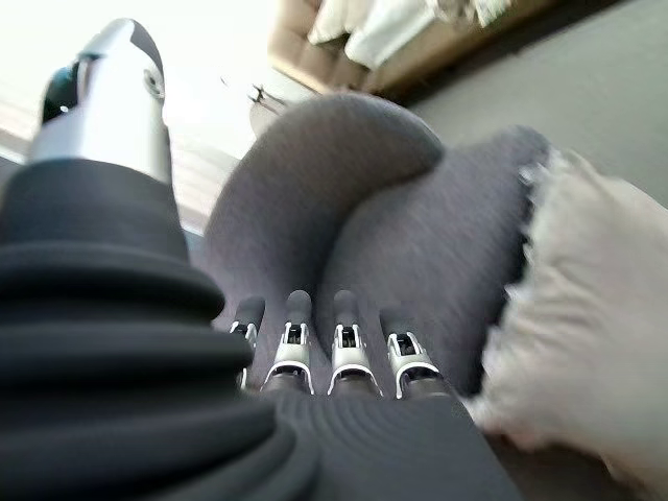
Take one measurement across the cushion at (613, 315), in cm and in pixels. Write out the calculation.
Real size: about 33.9 cm
Opposite edges: (568, 445), (654, 201)
Apparent size = sqrt((654 - 568)^2 + (445 - 201)^2) = 259 px
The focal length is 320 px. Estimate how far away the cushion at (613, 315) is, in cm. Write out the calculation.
Distance = focal length * real size / apparent size = 320 * 33.9 / 259 = 41.9 cm
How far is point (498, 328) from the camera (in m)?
0.499
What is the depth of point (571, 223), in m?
0.460
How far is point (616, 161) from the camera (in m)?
0.799
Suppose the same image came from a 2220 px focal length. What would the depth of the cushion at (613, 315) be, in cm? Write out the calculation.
Distance = focal length * real size / apparent size = 2220 * 33.9 / 259 = 290.6 cm
